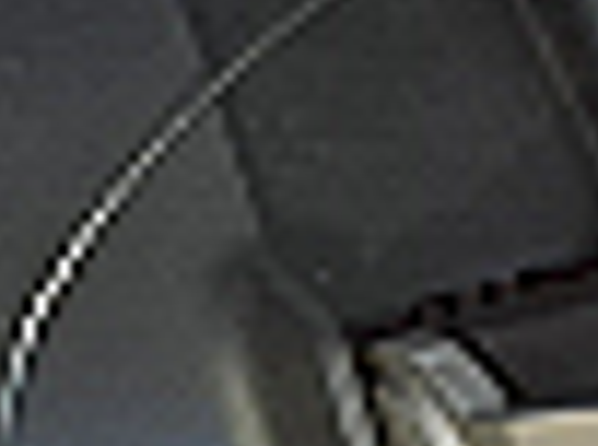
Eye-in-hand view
1. I need the depth offset of the surface at <580, 181> relative to the surface at <369, 381>, please.
0.134 m
2. I need the depth offset of the surface at <416, 181> relative to the surface at <416, 346>, please.
0.119 m
3. Range to the surface at <41, 275>?
0.405 m
4. depth from camera for the surface at <416, 158>
0.503 m
5. How far from the camera would you say the surface at <170, 287> is?
0.418 m
6. how far between the surface at <170, 287> and the surface at <416, 181>
0.139 m
